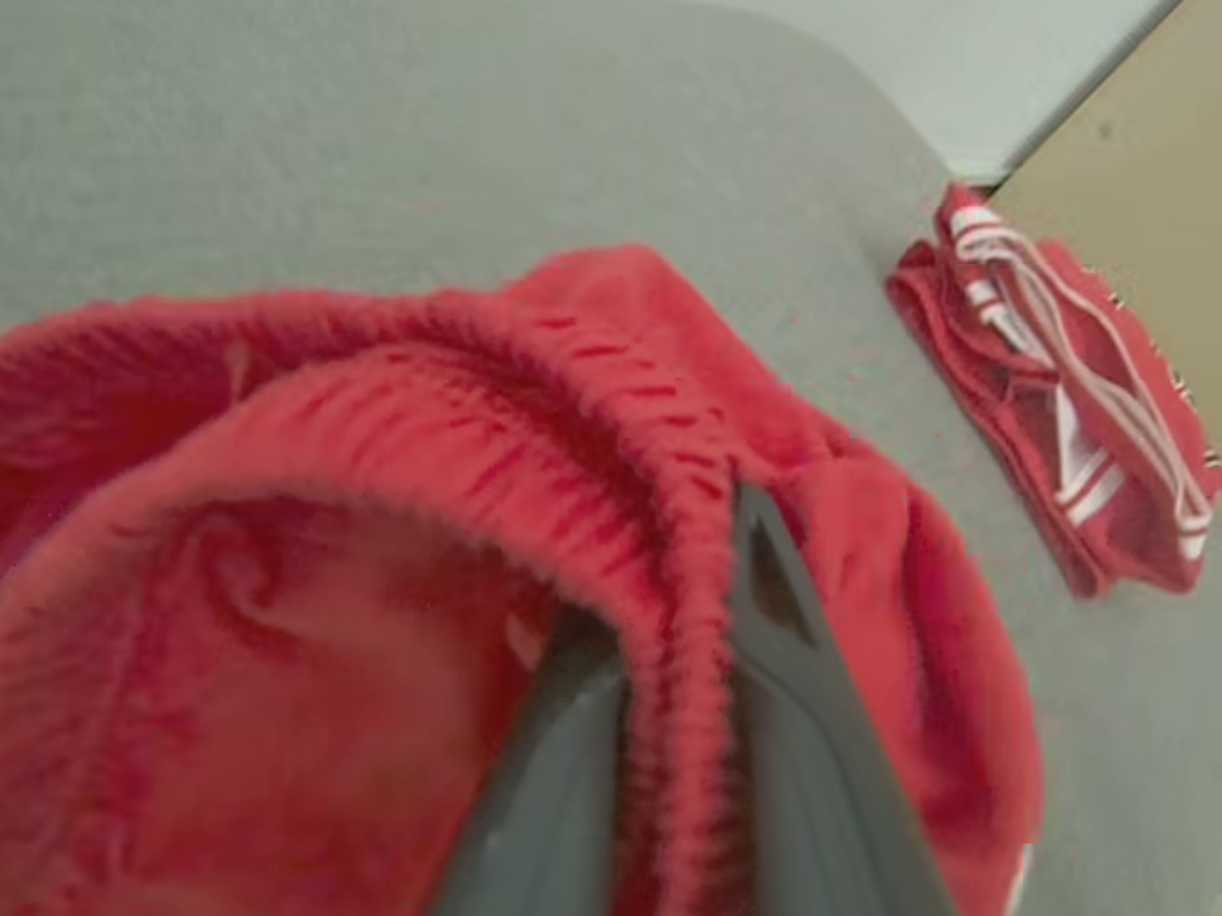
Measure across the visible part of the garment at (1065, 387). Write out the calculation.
True size ≈ 18.4 cm
Edges: (945, 196), (1190, 585)
Size in the image = √((1190 − 945)² + (585 − 196)²) = 460 px
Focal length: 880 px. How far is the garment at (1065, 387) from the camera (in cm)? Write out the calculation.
Distance from the camera = focal length × true size ÷ size in the image = 880 × 18.4 ÷ 460 = 35.2 cm
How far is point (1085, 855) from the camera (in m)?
0.296
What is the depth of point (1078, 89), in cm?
117.1
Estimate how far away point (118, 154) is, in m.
0.210
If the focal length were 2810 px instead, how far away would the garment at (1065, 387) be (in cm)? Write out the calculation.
Distance from the camera = focal length × true size ÷ size in the image = 2810 × 18.4 ÷ 460 = 112.4 cm
